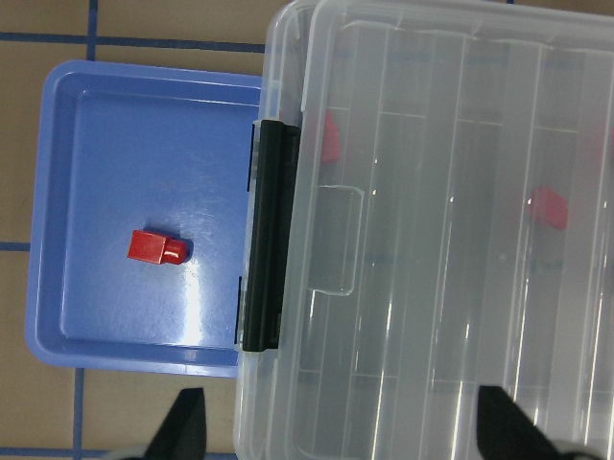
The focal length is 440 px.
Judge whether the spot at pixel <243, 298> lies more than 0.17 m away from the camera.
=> Yes.
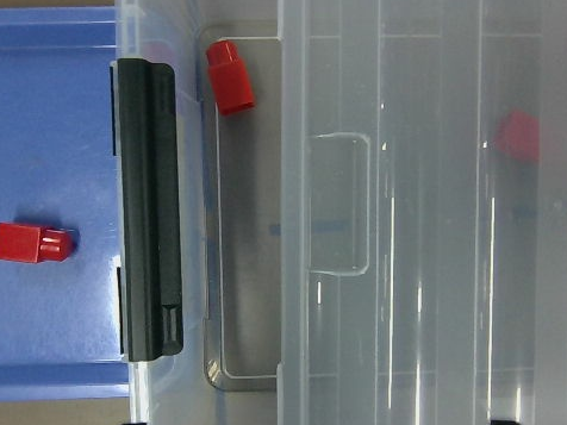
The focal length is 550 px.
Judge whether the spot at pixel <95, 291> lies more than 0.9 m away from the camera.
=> No.
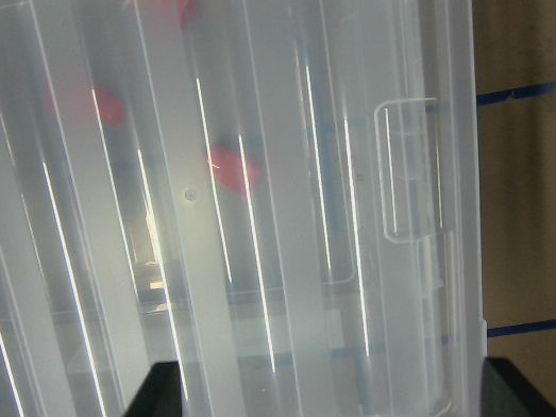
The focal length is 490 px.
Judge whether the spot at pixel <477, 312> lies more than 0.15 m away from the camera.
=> Yes.
